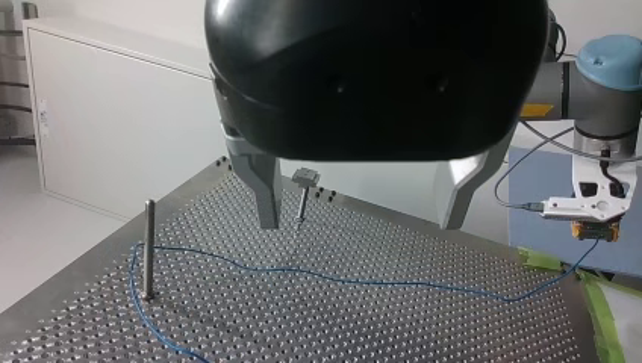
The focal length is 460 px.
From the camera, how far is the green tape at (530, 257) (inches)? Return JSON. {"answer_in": 37.0}
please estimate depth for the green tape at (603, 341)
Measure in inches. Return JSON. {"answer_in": 30.3}
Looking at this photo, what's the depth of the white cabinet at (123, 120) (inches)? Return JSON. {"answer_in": 65.9}
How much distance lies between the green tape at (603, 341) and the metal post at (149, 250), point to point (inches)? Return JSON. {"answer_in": 28.9}
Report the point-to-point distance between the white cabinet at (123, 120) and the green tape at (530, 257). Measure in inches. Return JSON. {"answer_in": 56.0}
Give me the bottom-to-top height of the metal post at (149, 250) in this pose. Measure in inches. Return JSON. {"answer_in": 5.9}
